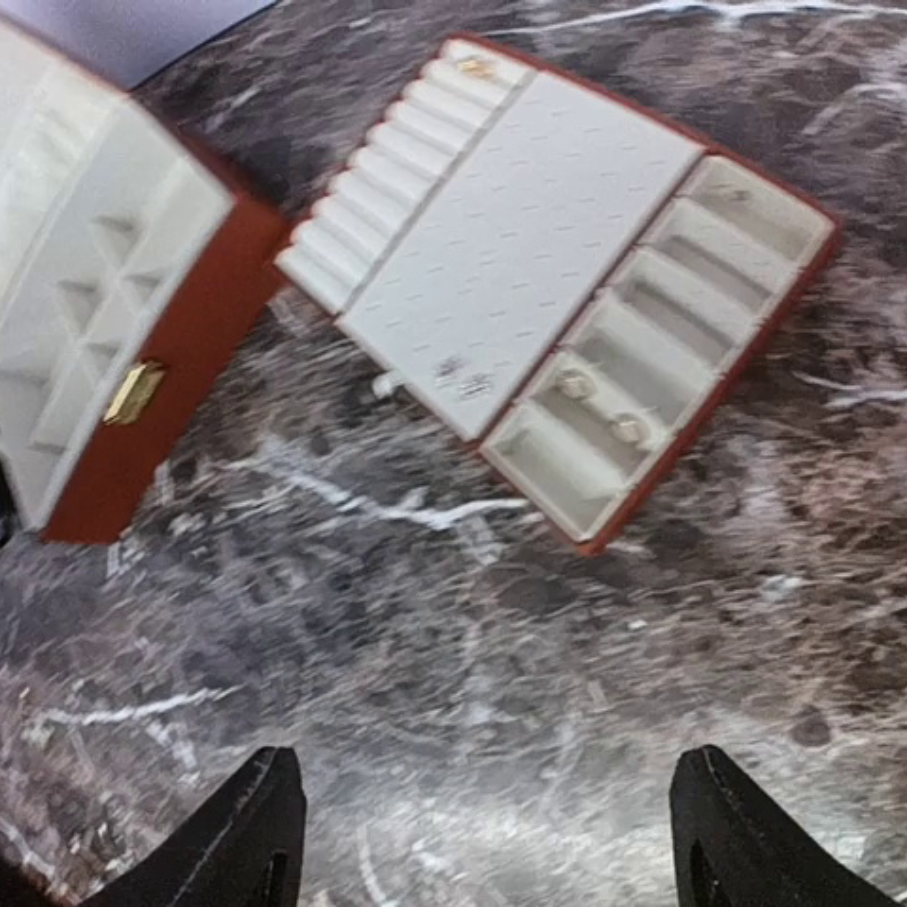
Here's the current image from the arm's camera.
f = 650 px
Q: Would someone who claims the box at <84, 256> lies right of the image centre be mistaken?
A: yes
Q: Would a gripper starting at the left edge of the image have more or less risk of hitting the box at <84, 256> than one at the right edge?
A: more
